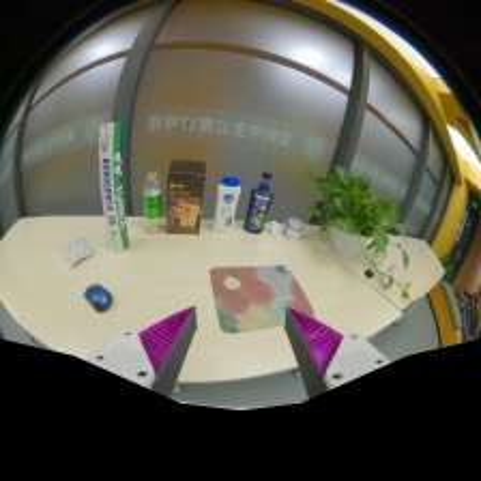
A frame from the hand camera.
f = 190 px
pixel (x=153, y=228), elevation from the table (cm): 2.5
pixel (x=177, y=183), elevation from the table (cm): 18.7
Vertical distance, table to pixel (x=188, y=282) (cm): 0.0
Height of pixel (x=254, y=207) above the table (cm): 11.0
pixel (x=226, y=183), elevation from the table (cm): 19.0
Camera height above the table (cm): 38.0
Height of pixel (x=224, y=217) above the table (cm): 7.0
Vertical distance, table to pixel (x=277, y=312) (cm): 0.0
